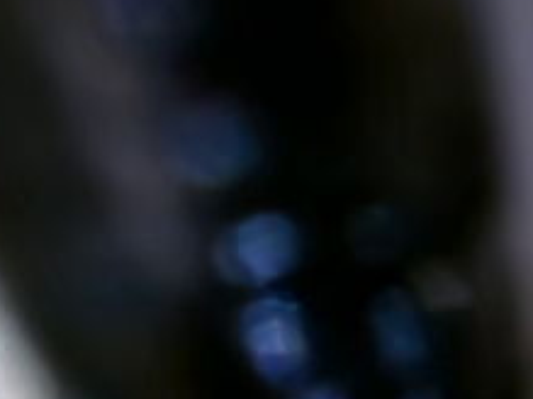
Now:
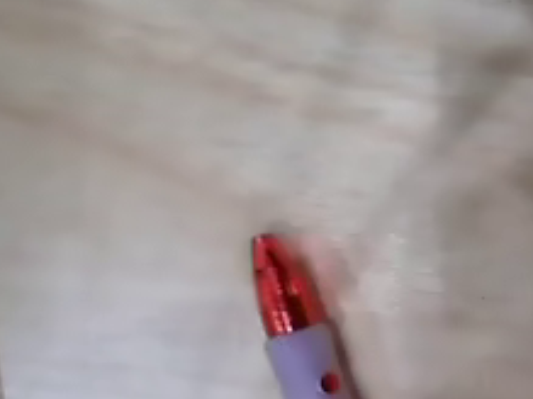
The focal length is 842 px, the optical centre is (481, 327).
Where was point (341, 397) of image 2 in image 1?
moved
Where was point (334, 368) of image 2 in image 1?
moved
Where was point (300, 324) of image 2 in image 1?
moved
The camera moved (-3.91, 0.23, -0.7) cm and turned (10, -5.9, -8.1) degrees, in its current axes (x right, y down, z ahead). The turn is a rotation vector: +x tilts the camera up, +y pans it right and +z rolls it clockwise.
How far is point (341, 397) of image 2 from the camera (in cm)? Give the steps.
Same point in image 1: it moved, so can't triangulate
Depth by eye: about 15.0 cm
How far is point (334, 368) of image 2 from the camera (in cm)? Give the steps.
Same point in image 1: it moved, so can't triangulate
Depth by eye: about 15.0 cm
